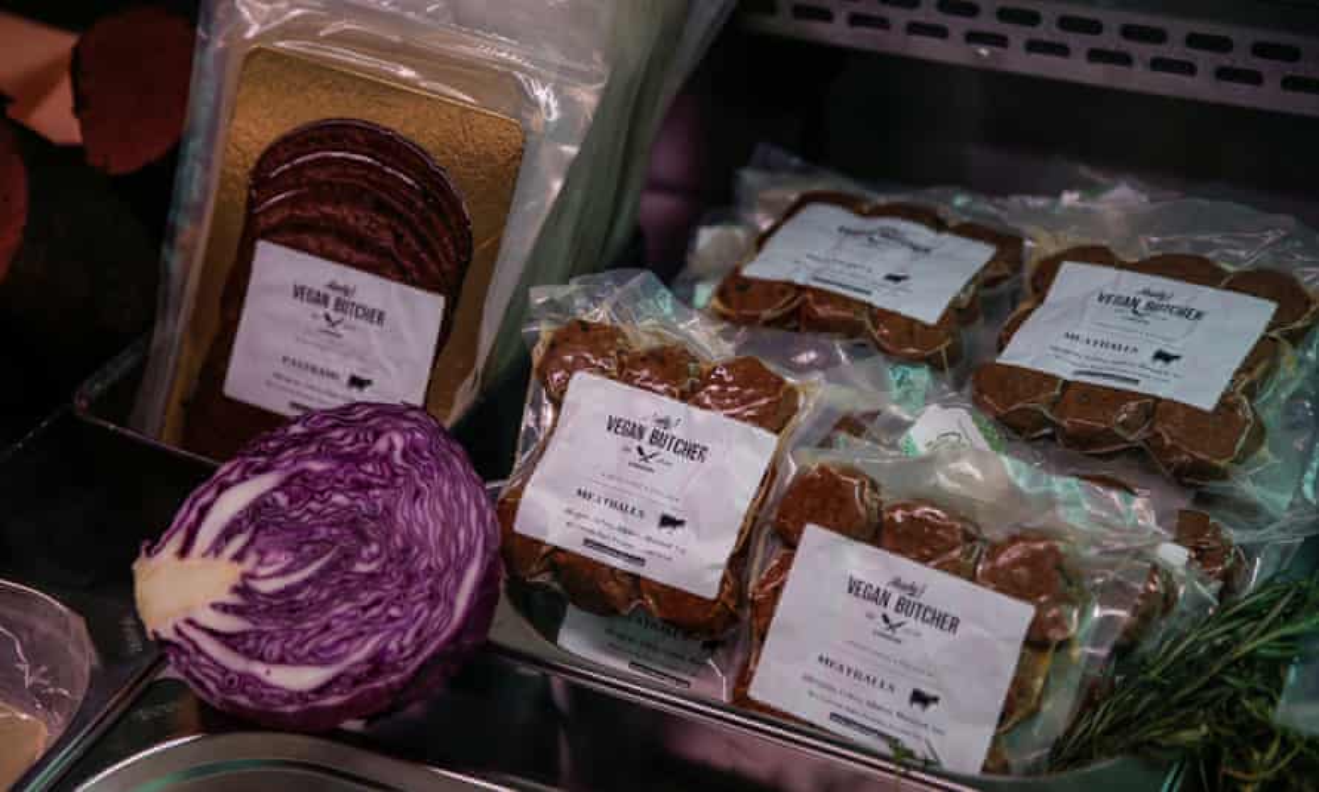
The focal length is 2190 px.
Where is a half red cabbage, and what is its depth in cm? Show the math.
Pixel: (326, 570)
Edges: (166, 653), (483, 490)
Size in pixels = sqrt((483 - 166)^2 + (653 - 490)^2) = 356 px
Real size: about 13.5 cm
Depth = focal length * real size / size in pixels = 2190 * 13.5 / 356 = 83.0 cm
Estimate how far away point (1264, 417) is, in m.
0.906
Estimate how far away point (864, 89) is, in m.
1.102
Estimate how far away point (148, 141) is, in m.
1.063
